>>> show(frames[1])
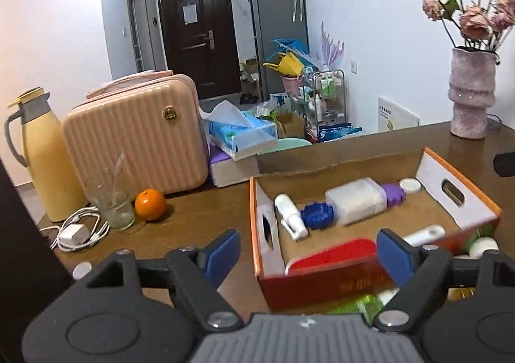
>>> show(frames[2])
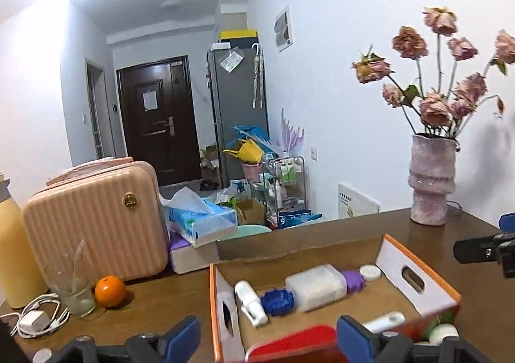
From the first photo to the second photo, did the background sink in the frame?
yes

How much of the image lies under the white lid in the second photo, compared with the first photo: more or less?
less

